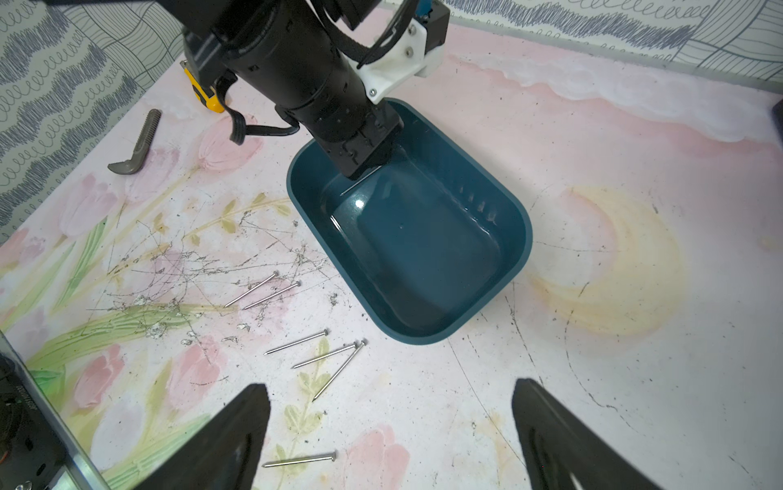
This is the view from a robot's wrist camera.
Point to a single nail.
<300, 460>
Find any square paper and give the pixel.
I can't spot any square paper.
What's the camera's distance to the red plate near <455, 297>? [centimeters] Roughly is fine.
I can't see the red plate here.
